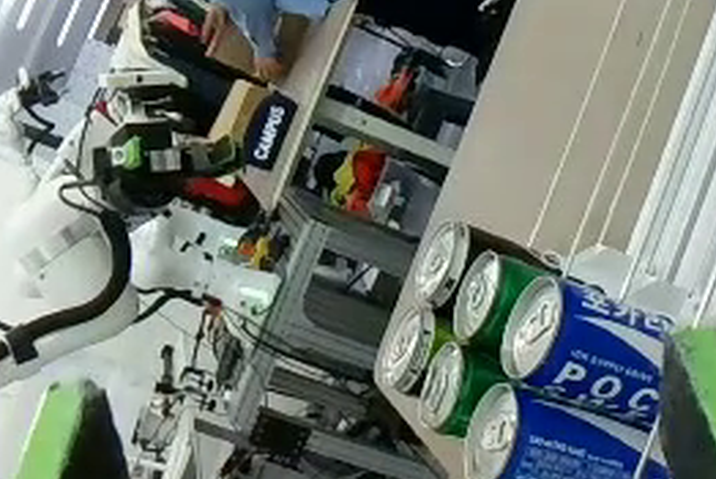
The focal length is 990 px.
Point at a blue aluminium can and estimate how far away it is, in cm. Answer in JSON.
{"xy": [580, 346], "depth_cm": 44.1}
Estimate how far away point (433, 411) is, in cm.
53.1
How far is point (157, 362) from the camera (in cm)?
358.9
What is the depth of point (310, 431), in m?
2.88
